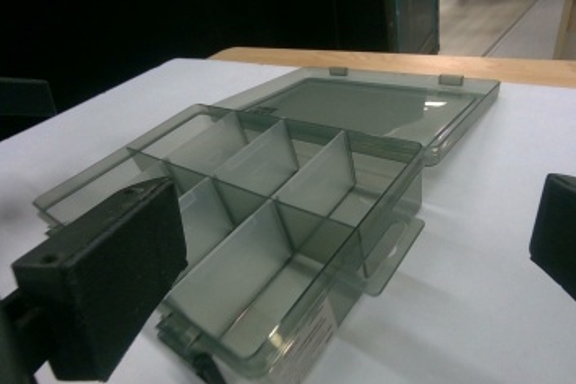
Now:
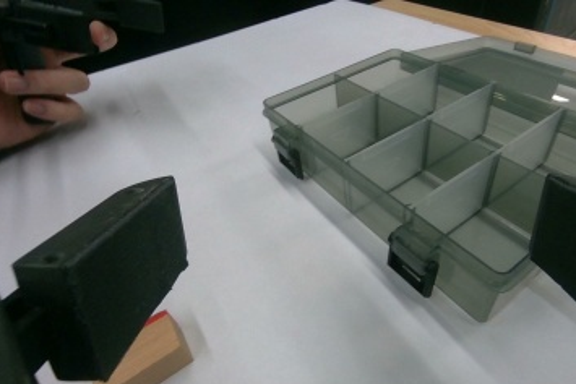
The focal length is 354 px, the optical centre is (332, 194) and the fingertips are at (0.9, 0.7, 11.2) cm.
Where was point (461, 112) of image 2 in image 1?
[258, 155]
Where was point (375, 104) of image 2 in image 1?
[169, 171]
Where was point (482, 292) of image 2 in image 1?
[247, 383]
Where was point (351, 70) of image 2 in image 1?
[146, 138]
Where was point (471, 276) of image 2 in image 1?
[230, 366]
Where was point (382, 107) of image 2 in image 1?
[176, 173]
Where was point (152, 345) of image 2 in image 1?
out of view
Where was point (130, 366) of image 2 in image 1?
out of view
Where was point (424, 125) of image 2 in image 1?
[210, 184]
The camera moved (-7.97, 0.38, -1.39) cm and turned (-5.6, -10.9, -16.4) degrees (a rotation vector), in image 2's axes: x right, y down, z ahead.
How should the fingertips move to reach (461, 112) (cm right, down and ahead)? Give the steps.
Same point in image 1: (258, 155)
Lens distortion: small
Corrected for the turn = (258, 155) rotated by (5.6, 10.9, 16.4) degrees = (344, 111)
Shift in x = 344 - 461 = -117 px
Pixels from centre = 344 - 332 = 12 px
Depth = (focal length · move right - pixels from centre · move ahead) / shift = (354 · (-7.97) - 12 · (-1.39)) / (-117) = (-2821.38 - (-16.68)) / (-117) = -2804.7 / (-117) = 24.0 cm
Right of the camera = (x - centre x) · depth / focal length = (461 - 332) · 24.0 / 354 = 8.7 cm
Down from the camera = (y - centre y) · depth / focal length = (112 - 194) · 24.0 / 354 = -5.6 cm
Offset = (right, down, depth) - fingertips = (8.7, -5.6, 24.0) - (0.9, 0.7, 11.2) = (7.8, -6.3, 12.8) cm
Would the fingertips close on that exact spot? no
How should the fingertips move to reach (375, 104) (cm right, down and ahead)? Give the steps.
Same point in image 1: (169, 171)
Lens distortion: small
Corrected for the turn = (169, 171) rotated by (5.6, 10.9, 16.4) degrees = (259, 105)
Shift in x = 259 - 375 = -116 px
Pixels from centre = 259 - 332 = -73 px
Depth = (focal length · move right - pixels from centre · move ahead) / shift = (354 · (-7.97) - (-73) · (-1.39)) / (-116) = (-2821.38 - 101.47) / (-116) = -2922.85 / (-116) = 25.2 cm
Right of the camera = (x - centre x) · depth / focal length = (375 - 332) · 25.2 / 354 = 3.1 cm
Down from the camera = (y - centre y) · depth / focal length = (104 - 194) · 25.2 / 354 = -6.4 cm
Offset = (right, down, depth) - fingertips = (3.1, -6.4, 25.2) - (0.9, 0.7, 11.2) = (2.2, -7.1, 14.0) cm
Would the fingertips close on that exact spot? no
